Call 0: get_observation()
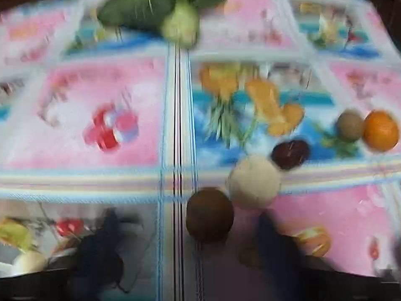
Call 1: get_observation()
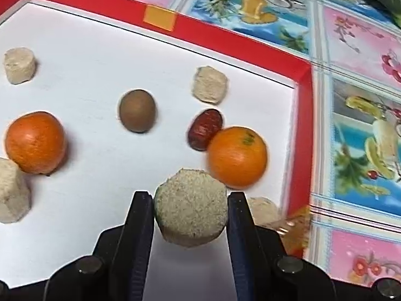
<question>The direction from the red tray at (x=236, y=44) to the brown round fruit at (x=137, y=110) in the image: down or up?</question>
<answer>down</answer>
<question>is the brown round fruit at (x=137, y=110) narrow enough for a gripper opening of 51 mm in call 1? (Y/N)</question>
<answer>Y.</answer>
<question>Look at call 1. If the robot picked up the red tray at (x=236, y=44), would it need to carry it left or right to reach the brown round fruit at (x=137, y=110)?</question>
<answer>left</answer>
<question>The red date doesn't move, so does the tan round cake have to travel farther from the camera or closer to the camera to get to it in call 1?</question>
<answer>farther</answer>
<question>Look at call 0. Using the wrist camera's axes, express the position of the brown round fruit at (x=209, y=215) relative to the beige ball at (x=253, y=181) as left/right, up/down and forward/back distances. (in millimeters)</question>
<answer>24 left, 12 down, 16 back</answer>
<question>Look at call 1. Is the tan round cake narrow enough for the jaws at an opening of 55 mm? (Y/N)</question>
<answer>Y.</answer>
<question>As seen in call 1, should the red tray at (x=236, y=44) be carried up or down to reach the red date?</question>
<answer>down</answer>
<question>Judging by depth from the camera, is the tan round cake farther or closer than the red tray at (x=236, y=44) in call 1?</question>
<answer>closer</answer>
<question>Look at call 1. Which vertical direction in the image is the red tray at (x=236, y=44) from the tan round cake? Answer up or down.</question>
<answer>up</answer>
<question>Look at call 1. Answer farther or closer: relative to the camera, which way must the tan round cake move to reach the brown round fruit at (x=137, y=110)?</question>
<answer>farther</answer>
